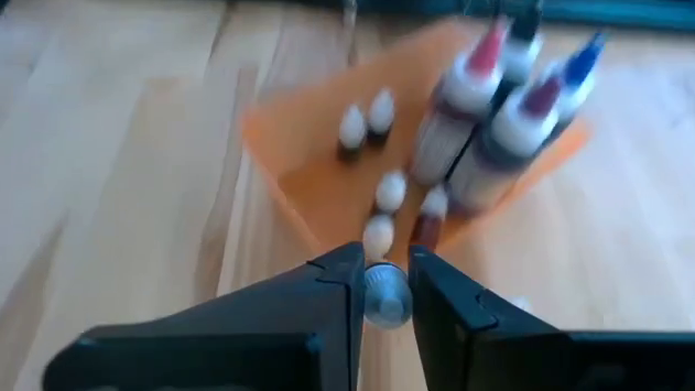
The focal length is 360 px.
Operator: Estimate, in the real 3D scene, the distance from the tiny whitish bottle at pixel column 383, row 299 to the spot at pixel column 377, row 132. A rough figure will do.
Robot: About 18 centimetres.
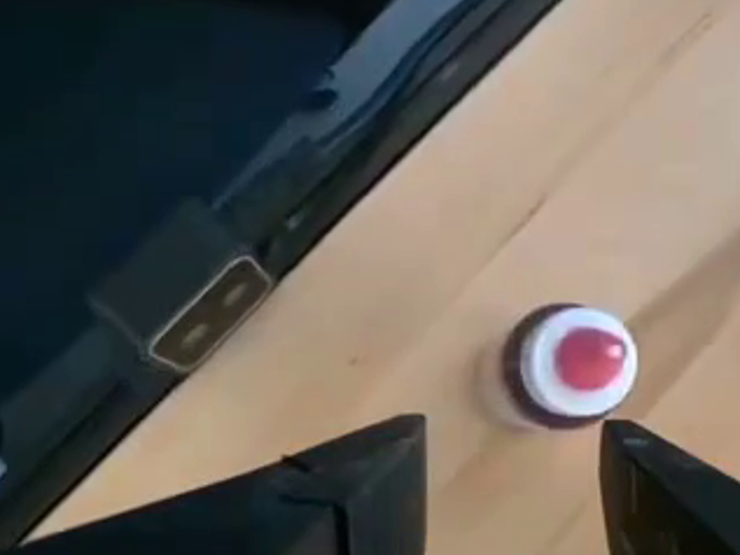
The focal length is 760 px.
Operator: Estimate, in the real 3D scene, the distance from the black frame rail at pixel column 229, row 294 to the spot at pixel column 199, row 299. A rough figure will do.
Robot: About 2 centimetres.
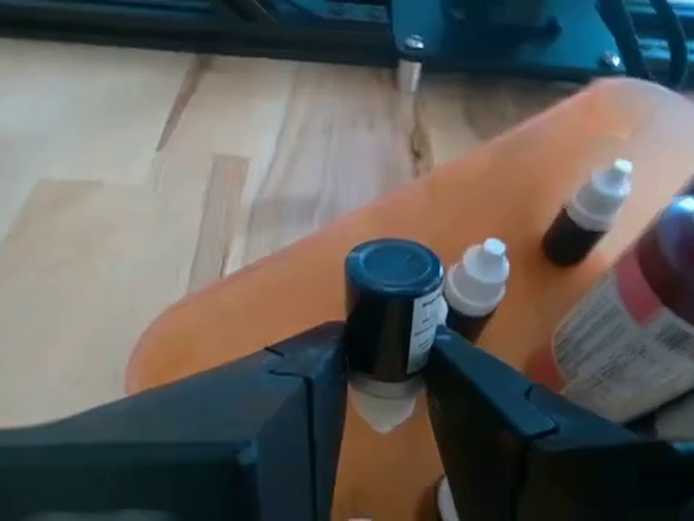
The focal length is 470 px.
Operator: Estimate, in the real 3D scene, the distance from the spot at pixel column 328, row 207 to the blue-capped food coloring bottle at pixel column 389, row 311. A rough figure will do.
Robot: About 11 centimetres.
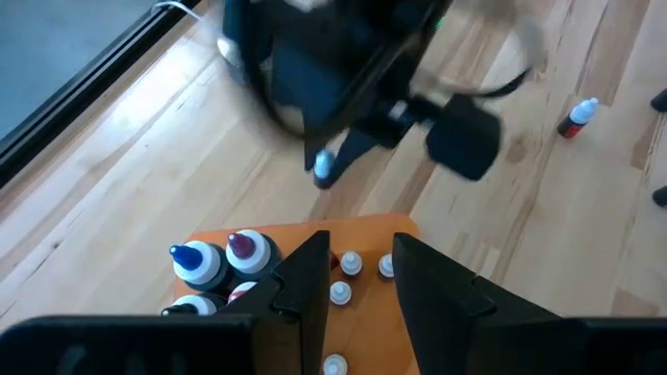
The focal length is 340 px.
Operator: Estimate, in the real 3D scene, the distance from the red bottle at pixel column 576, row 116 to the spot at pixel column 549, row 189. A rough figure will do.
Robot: About 8 centimetres.
